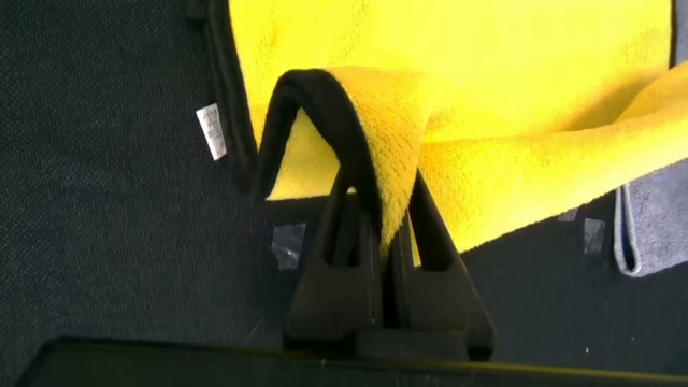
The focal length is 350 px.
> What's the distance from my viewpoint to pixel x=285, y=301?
approx. 19.6 centimeters
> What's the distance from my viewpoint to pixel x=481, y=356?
approx. 7.5 centimeters
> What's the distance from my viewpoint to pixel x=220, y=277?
approx. 18.4 centimeters
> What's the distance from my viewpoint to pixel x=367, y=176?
approx. 10.1 centimeters
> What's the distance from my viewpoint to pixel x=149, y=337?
approx. 17.6 centimeters
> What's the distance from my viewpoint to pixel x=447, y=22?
approx. 19.6 centimeters
